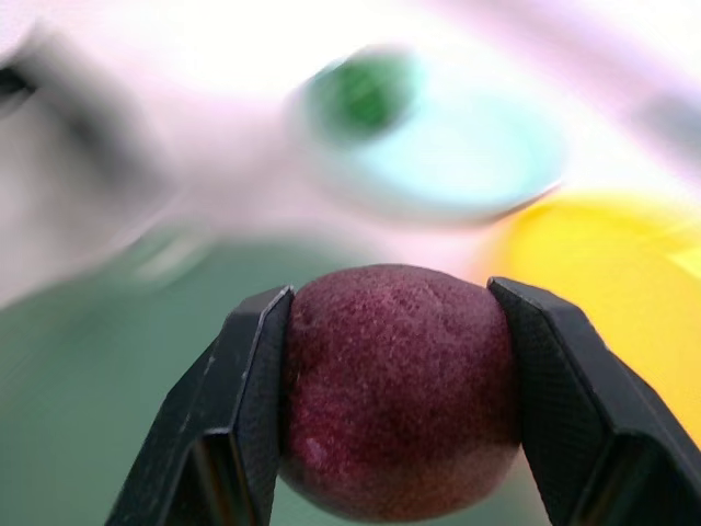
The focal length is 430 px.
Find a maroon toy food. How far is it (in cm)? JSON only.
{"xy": [400, 408], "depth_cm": 7.2}
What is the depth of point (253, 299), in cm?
8.8
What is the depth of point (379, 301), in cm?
8.3
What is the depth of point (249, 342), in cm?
7.0
